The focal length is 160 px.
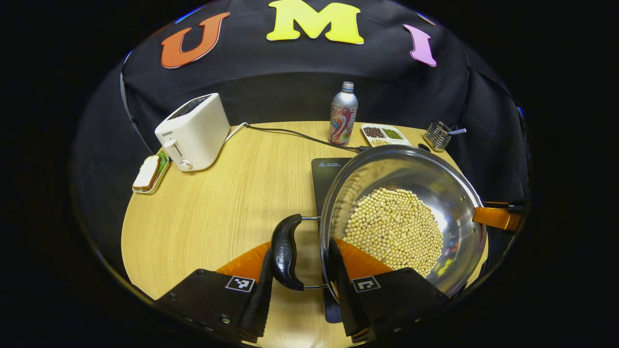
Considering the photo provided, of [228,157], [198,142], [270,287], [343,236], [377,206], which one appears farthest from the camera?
[228,157]

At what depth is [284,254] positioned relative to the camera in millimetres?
100

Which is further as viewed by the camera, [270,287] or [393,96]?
[393,96]

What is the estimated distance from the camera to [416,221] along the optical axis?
0.598 ft

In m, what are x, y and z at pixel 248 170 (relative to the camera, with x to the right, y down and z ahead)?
(-0.142, -0.017, 0.341)

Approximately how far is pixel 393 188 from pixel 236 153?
377 mm

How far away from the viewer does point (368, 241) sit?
166 mm

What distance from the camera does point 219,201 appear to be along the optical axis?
281 mm

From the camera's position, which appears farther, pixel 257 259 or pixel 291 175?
pixel 291 175

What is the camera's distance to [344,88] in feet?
0.944

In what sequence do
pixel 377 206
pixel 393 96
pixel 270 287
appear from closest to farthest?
pixel 270 287, pixel 377 206, pixel 393 96

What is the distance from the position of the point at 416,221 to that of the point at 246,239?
10.93 inches

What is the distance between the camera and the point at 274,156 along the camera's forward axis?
0.375 metres

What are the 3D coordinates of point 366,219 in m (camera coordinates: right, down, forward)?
(0.076, 0.064, 0.187)

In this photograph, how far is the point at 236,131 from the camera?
45.5 centimetres

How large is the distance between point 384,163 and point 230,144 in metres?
0.410

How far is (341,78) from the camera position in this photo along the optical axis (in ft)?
1.463

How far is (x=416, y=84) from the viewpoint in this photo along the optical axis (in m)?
0.432

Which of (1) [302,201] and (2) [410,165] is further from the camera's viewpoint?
(1) [302,201]

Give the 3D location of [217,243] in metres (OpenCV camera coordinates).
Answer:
(-0.165, 0.135, 0.220)

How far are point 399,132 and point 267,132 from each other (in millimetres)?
443

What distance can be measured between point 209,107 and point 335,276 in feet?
1.463

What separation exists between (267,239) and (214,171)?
235 millimetres
